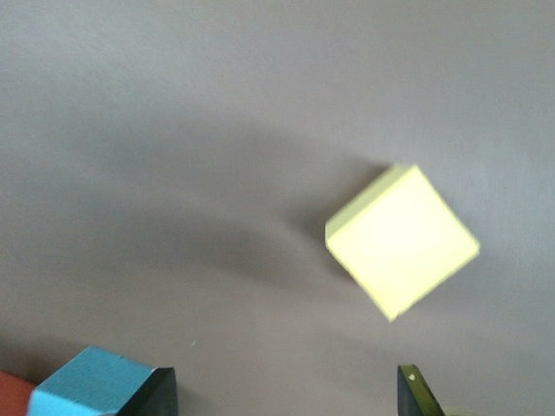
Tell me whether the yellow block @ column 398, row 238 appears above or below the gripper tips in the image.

Above

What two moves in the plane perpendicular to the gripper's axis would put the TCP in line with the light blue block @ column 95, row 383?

13.1 centimetres to the left, 4.7 centimetres down

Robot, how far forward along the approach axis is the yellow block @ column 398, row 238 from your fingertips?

5.2 centimetres

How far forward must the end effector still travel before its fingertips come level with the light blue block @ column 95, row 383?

7.7 centimetres

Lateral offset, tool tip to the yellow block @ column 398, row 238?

5.9 centimetres to the right

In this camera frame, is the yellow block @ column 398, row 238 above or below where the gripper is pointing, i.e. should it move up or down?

Up

